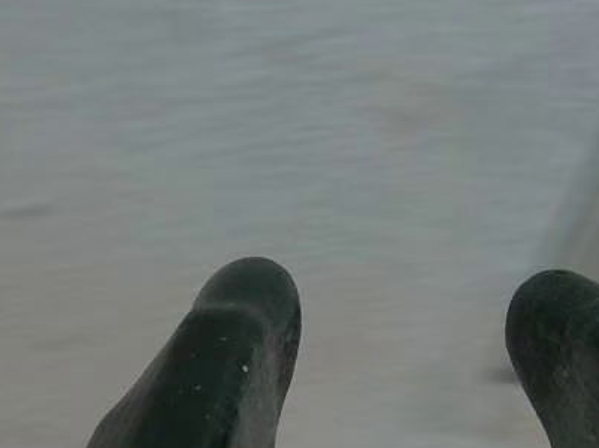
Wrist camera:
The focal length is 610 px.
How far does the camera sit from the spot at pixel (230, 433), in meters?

Approx. 0.062 meters.

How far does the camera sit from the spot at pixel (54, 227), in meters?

Approx. 0.149 meters.

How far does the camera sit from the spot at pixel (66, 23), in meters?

Approx. 0.129 meters.

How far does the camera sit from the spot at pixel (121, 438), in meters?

Approx. 0.063 meters.

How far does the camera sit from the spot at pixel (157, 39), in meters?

Approx. 0.132 meters.

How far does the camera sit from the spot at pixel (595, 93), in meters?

Approx. 0.145 meters.

